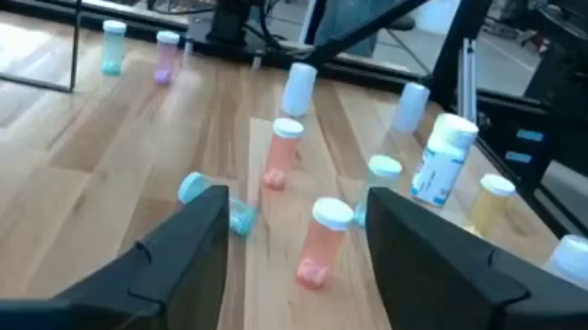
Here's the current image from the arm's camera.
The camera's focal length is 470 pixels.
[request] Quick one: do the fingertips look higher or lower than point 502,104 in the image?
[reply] Lower.
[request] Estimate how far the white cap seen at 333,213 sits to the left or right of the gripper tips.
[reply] 0.035 m right.
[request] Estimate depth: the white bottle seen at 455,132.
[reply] 0.447 m.
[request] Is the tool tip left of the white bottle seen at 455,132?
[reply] Yes.
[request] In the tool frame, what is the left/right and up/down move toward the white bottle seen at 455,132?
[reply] 0.171 m right / 0.100 m down.
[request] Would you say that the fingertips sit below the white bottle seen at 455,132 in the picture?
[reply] Yes.
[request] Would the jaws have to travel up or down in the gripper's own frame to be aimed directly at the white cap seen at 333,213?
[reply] Down.
